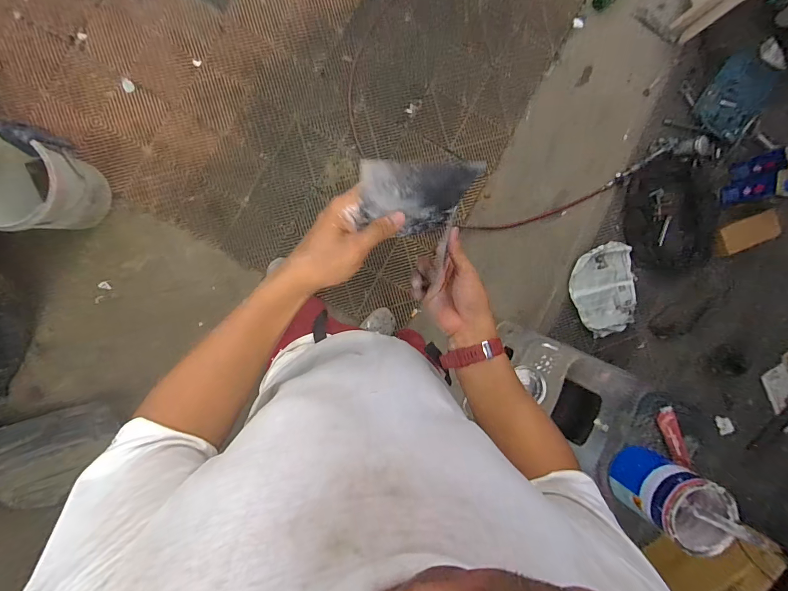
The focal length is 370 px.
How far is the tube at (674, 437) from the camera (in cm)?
100.2
